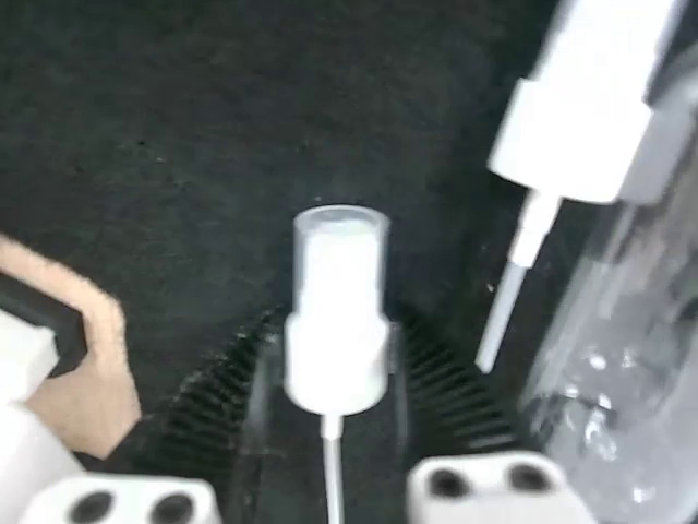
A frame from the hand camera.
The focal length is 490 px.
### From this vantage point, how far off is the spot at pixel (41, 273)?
11.5 centimeters

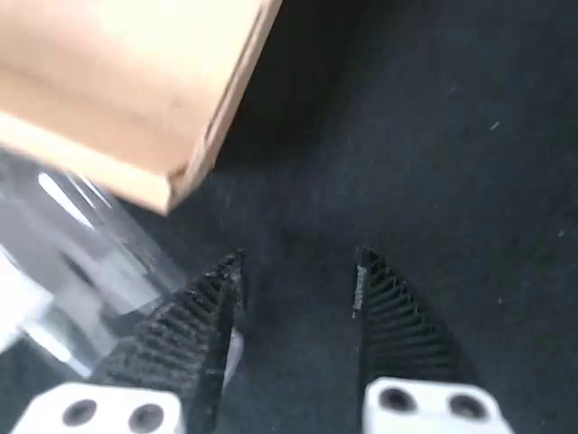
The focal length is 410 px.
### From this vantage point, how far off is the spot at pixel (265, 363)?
14.8 centimeters

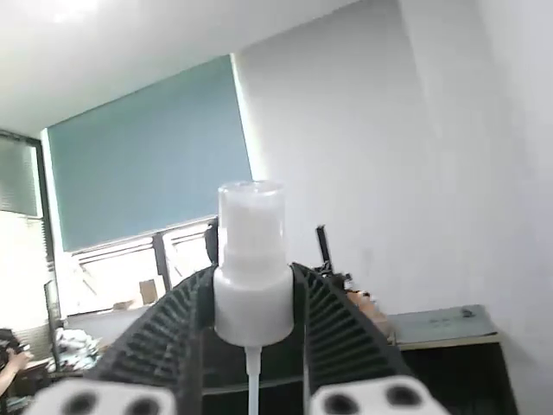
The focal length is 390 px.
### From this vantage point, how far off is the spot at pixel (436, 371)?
159.7 centimeters

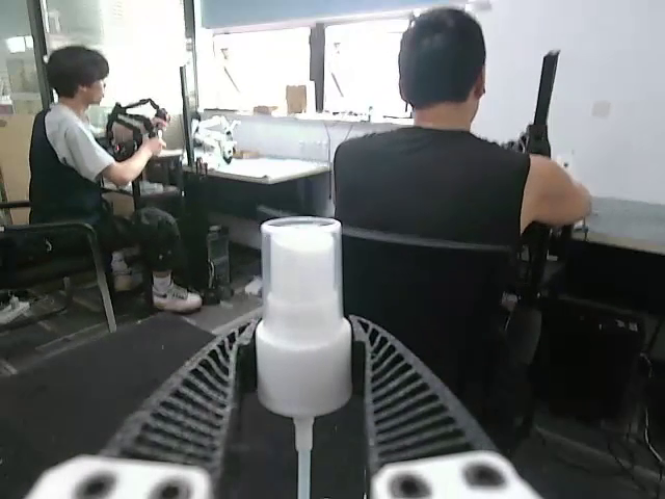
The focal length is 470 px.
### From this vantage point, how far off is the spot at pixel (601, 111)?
166.5 centimeters

